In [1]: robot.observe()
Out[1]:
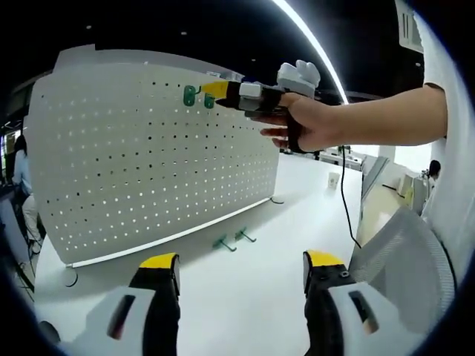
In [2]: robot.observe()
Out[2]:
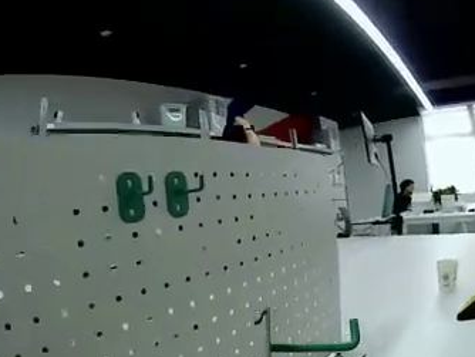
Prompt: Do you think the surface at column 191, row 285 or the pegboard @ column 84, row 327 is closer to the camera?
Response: pegboard @ column 84, row 327

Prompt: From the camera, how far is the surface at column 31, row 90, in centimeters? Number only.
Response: 223.6

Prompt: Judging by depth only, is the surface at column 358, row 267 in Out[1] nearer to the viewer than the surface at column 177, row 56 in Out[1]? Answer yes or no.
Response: Yes

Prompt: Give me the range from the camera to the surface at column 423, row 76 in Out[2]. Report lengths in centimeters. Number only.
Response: 402.9

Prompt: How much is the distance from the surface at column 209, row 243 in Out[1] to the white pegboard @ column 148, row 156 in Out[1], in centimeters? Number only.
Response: 23.0

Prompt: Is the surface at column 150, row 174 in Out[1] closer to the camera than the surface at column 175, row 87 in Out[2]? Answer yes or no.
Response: Yes

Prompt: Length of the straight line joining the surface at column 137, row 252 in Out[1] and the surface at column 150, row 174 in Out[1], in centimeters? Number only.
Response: 17.7

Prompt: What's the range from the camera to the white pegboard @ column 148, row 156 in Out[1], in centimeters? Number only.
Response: 25.0

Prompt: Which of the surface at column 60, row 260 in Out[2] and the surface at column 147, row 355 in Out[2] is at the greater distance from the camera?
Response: surface at column 147, row 355 in Out[2]

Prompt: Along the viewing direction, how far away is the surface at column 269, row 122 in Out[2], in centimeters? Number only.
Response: 463.5

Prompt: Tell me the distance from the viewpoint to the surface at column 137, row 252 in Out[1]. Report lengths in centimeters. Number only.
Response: 26.3

